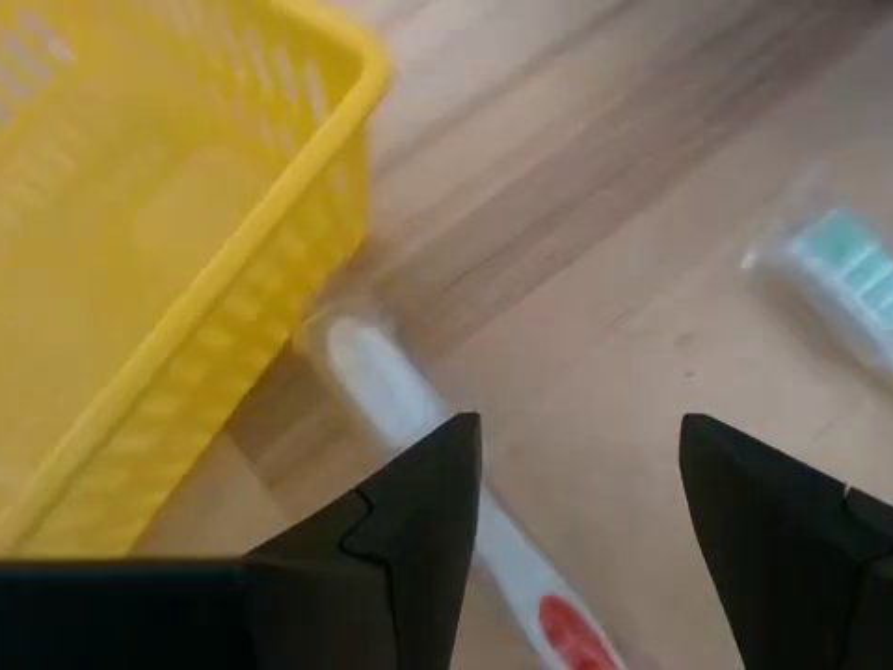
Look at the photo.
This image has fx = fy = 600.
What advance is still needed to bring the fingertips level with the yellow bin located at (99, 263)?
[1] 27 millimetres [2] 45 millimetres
2
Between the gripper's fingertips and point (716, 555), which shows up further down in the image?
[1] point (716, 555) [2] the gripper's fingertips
1
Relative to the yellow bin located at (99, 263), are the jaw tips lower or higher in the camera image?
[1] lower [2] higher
1
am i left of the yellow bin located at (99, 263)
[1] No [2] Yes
1
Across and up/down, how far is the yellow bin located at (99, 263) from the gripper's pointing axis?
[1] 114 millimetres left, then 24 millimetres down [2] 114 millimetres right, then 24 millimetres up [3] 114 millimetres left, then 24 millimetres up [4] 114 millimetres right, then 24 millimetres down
3
